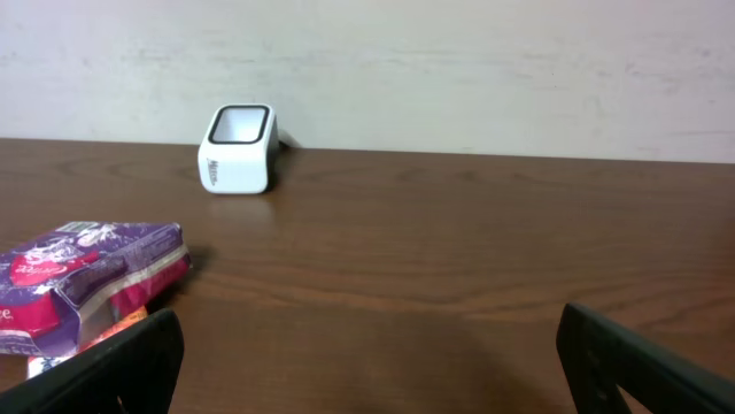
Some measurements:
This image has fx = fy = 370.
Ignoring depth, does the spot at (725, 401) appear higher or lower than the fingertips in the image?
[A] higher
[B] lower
[B]
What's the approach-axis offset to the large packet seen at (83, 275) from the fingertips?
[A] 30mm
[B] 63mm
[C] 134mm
[C]
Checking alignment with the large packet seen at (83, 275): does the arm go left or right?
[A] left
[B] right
[A]
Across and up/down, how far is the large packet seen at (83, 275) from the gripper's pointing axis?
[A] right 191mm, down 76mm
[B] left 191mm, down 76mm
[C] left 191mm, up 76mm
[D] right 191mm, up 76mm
[B]
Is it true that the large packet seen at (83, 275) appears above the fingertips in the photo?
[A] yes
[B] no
[A]
